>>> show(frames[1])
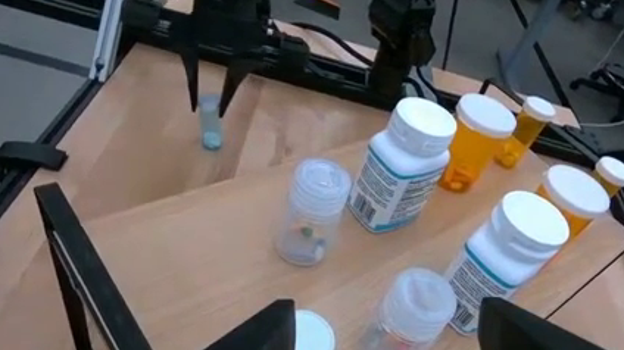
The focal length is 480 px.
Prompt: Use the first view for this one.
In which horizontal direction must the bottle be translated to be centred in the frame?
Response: Left.

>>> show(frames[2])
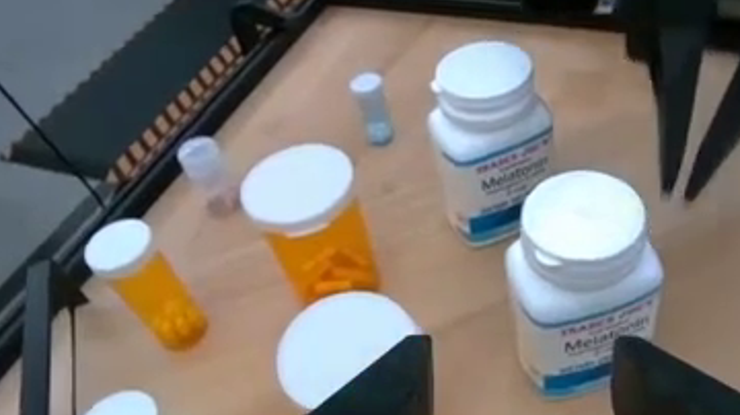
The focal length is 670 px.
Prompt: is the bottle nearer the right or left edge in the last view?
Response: Right.

